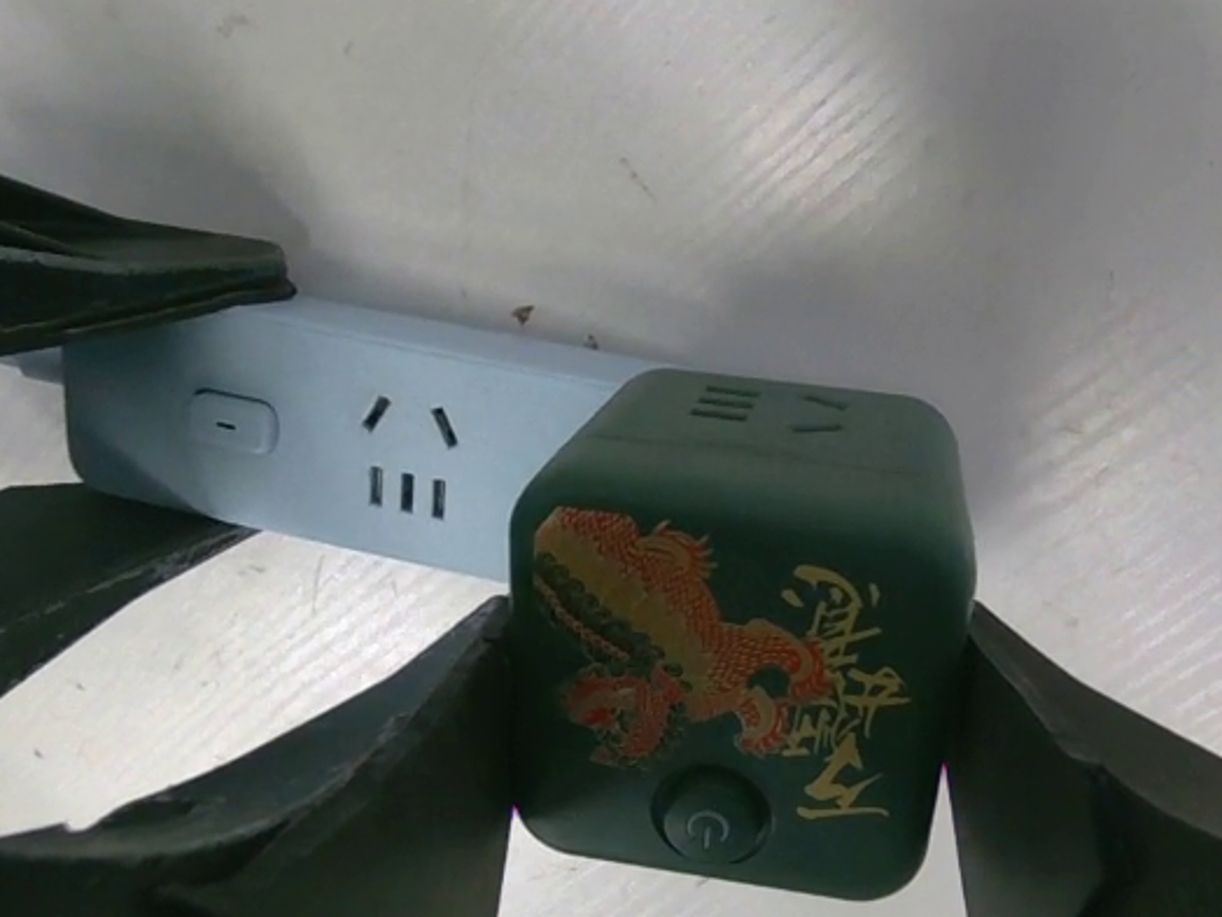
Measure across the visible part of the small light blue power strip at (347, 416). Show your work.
Physical size ≈ 4.4 cm
Edge pixels: (324, 542), (368, 310)
Apparent size = sqrt((368 - 324)^2 + (542 - 310)^2) = 236 px
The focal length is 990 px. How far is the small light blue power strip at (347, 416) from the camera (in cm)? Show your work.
Distance = focal length * physical size / apparent size = 990 * 4.4 / 236 = 18.5 cm
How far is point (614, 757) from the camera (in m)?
0.124
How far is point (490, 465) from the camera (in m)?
0.178
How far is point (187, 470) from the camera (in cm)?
18.9
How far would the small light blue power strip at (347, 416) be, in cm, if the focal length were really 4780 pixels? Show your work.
Distance = focal length * physical size / apparent size = 4780 * 4.4 / 236 = 89.1 cm
